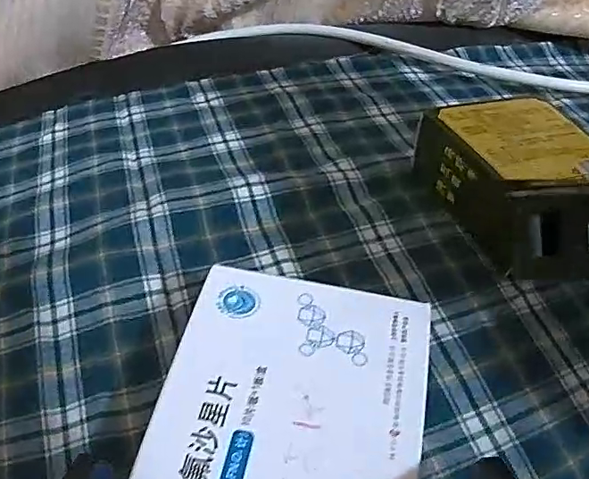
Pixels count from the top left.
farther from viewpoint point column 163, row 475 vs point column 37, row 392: Point column 37, row 392
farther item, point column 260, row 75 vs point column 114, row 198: Point column 260, row 75
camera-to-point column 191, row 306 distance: 17 centimeters
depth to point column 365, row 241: 19 centimeters
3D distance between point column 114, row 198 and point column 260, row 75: 12 centimeters
